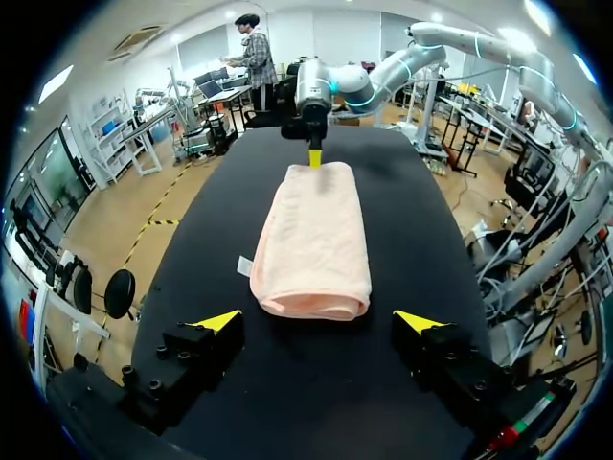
the depth at the towel @ (x=309, y=272)? (Unit: cm) Return JSON.
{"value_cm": 28.9}
What does the towel @ (x=309, y=272) measure across? (Unit: cm) Return JSON.
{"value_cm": 18.6}
